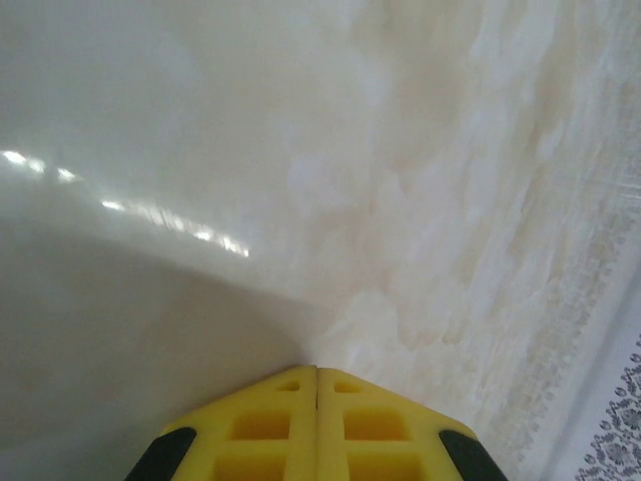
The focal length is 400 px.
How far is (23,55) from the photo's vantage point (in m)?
0.042

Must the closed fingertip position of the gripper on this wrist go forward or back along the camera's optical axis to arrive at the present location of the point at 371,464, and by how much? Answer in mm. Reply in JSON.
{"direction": "back", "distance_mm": 34}

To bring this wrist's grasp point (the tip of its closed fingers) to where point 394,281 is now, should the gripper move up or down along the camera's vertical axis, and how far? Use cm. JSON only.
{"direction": "up", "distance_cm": 2.4}

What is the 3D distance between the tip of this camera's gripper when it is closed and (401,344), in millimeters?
41

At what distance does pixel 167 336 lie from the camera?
65 millimetres

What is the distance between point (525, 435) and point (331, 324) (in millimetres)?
371

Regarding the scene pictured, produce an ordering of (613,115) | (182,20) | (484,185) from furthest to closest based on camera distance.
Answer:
(613,115) → (484,185) → (182,20)

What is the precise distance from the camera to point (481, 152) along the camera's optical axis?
0.121m

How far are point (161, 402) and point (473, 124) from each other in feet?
0.344

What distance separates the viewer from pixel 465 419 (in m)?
0.205

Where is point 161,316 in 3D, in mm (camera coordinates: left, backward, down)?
(25, -63, 12)

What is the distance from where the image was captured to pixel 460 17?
0.092 meters

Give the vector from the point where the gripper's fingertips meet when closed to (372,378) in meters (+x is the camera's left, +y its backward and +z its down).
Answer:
(-0.017, -0.025, 0.006)

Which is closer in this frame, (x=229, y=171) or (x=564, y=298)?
(x=229, y=171)

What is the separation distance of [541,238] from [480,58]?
12.4 cm

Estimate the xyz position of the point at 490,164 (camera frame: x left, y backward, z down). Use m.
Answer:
(-0.058, -0.129, -0.026)

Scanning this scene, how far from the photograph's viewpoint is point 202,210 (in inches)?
2.45

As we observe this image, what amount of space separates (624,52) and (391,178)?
0.604 feet

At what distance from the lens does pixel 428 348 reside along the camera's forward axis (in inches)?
5.57

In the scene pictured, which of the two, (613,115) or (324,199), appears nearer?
(324,199)

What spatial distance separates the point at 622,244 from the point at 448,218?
0.401m

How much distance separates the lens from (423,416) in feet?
0.225

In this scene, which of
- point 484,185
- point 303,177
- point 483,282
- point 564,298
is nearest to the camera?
point 303,177

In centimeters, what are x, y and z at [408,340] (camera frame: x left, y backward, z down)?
(-3.1, -12.7, 3.1)

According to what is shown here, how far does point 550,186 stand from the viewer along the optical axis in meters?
0.180

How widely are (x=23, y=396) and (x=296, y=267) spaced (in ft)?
0.159

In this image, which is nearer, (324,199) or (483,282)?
(324,199)
